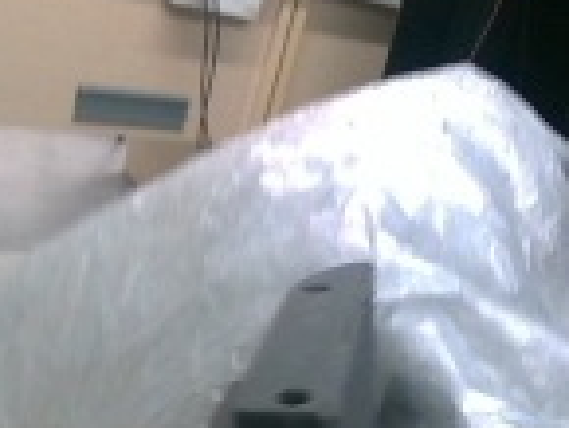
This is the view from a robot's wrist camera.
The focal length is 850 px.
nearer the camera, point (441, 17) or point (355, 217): Point (355, 217)
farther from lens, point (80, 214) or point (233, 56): Point (80, 214)
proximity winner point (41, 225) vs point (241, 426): Point (241, 426)
